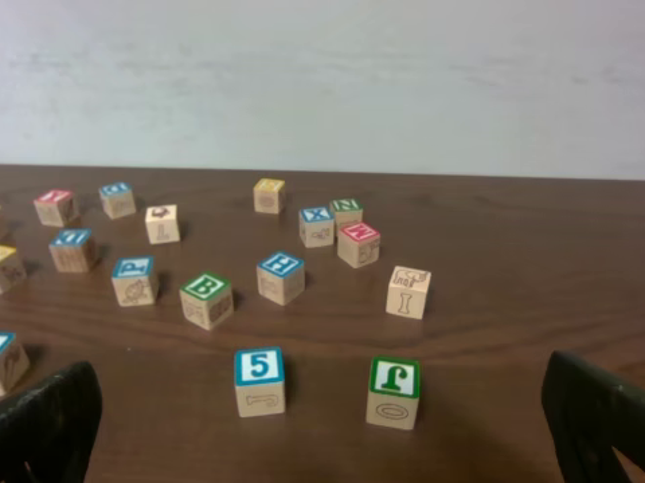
**Is point <399, 278> nearer the camera than point <204, 222> is? Return a boolean.**
true

**What is the depth value of point <336, 193> (cm)?**
55.8

**What's the distance from my viewpoint to point <552, 144> (cm)?**
58.8

**Give me the direct distance from point <552, 144> to point <636, 35>. (Unit: cm)**
14.7

**Along the camera's viewing axis, how much farther is point <618, 256> than point <159, 326> (cm)?**
9.9

**Give me the range from the camera to point <636, 35>. (Unit: cm)**
51.7

